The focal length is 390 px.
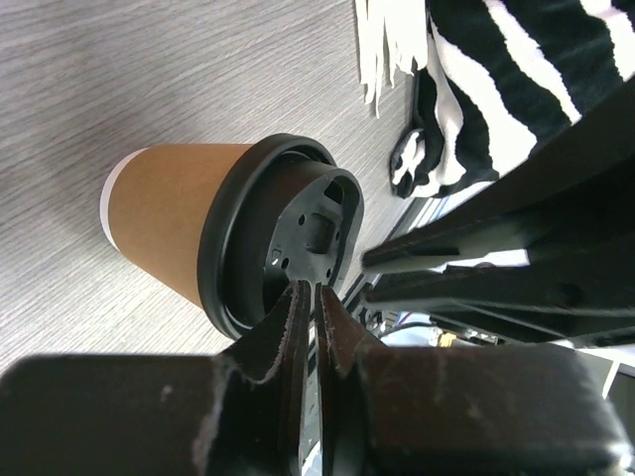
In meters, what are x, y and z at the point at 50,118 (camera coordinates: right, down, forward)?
(-0.109, -0.050, 0.157)

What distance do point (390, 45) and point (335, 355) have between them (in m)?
0.383

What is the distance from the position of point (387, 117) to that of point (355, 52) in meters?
0.105

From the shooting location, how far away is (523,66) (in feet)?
1.346

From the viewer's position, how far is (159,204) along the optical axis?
0.148 metres

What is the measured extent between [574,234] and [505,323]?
0.171 ft

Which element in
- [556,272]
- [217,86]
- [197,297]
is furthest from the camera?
[217,86]

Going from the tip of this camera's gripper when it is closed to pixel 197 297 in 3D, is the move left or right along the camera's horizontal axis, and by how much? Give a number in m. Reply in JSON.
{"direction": "left", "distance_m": 0.040}

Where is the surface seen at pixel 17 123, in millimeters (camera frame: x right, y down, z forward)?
(-116, -45, 148)

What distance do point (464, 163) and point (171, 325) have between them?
0.414 metres

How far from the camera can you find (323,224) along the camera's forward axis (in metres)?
0.159

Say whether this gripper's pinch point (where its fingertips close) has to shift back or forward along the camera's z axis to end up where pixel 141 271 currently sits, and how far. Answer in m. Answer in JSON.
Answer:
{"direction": "forward", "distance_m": 0.062}

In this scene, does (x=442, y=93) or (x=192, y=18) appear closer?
(x=192, y=18)

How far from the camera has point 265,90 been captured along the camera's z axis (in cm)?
26.0

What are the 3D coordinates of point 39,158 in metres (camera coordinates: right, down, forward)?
(-0.114, -0.033, 0.157)

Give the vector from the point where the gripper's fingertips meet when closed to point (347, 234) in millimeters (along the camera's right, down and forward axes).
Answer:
(16, -21, 25)

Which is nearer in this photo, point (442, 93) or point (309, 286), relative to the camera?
point (309, 286)

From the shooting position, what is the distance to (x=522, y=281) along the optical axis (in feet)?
0.414

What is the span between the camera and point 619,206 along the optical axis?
0.124 m

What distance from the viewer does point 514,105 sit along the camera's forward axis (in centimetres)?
43.8

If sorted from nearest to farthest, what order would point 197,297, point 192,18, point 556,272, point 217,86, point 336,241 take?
point 556,272 → point 197,297 → point 336,241 → point 192,18 → point 217,86

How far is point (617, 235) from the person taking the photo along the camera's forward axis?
0.360 ft

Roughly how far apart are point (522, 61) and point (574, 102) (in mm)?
81

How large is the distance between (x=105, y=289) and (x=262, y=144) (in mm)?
120

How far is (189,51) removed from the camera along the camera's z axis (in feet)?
0.670

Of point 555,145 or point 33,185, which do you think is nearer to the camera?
point 555,145

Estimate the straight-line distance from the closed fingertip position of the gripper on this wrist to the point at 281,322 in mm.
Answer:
51
